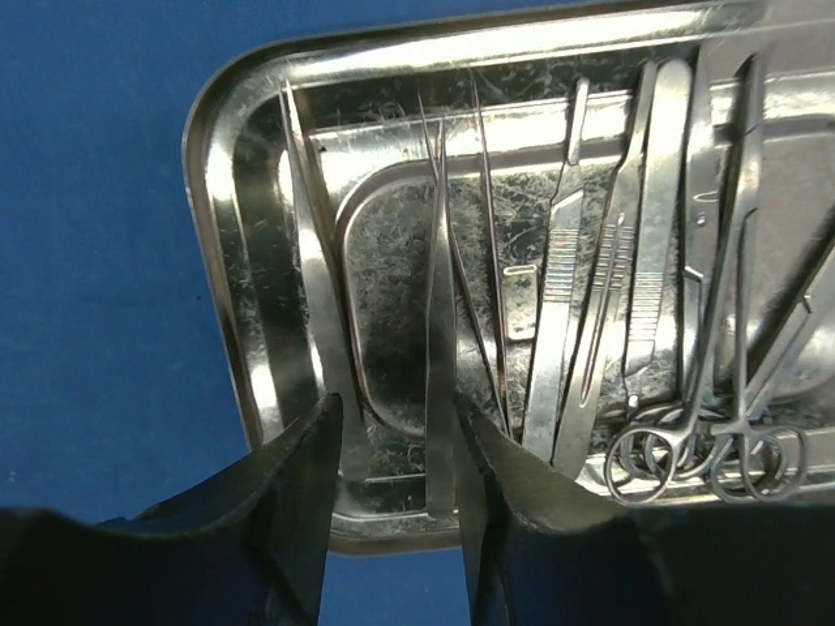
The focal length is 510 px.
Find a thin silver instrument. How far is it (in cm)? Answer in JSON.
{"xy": [555, 339], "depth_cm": 16.5}
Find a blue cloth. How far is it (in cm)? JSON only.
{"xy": [120, 411], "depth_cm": 17.1}
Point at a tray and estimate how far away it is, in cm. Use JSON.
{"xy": [358, 84], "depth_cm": 14.4}
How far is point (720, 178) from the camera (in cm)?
15.3
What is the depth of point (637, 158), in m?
0.151
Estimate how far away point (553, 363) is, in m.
0.167
